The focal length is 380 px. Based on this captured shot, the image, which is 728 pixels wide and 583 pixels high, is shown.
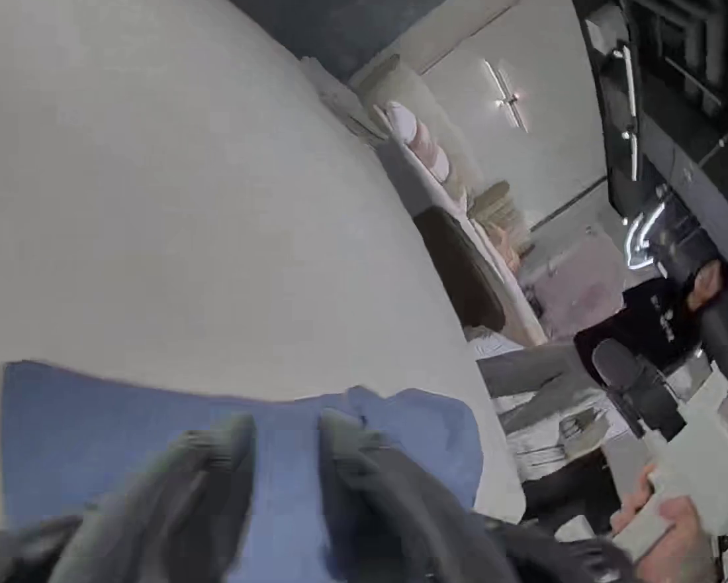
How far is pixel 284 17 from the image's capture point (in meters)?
2.221

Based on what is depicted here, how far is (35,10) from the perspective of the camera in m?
0.201

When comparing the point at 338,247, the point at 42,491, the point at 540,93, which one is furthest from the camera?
the point at 540,93

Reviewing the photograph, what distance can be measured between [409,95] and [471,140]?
3.896 feet

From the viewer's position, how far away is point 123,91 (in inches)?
10.83

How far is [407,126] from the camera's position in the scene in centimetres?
278.1

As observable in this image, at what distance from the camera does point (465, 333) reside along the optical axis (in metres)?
1.916

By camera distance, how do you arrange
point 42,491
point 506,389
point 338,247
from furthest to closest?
1. point 506,389
2. point 338,247
3. point 42,491

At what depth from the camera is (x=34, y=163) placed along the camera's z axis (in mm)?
165

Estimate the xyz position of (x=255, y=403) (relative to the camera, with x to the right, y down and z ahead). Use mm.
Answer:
(-71, 77, 243)

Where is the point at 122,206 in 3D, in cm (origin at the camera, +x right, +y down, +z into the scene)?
(-16.7, -5.8, 22.0)

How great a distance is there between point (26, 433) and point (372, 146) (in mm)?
1226

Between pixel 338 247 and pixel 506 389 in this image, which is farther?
pixel 506 389

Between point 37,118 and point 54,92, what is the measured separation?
44 millimetres

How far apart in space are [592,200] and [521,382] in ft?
17.511

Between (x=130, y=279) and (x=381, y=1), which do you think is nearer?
(x=130, y=279)

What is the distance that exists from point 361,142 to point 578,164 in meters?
4.912

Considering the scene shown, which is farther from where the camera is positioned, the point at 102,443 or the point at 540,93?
the point at 540,93

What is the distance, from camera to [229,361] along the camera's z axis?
24.2 centimetres

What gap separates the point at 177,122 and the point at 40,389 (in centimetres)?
30.9

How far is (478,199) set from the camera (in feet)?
15.109

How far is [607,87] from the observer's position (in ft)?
11.665

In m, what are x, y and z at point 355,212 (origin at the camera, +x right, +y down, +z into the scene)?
(-0.014, -0.136, 0.646)
